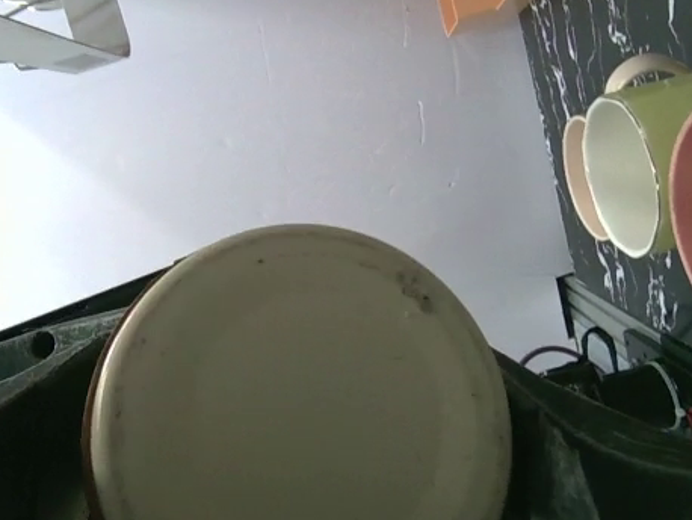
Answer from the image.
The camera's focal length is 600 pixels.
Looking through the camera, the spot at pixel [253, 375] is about 3.7 in away.
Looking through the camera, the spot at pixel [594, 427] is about 3.4 in away.
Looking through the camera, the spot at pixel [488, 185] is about 32.7 in away.
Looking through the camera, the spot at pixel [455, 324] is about 3.9 in away.
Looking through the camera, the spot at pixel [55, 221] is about 33.9 in away.
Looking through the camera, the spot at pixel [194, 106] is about 32.4 in away.
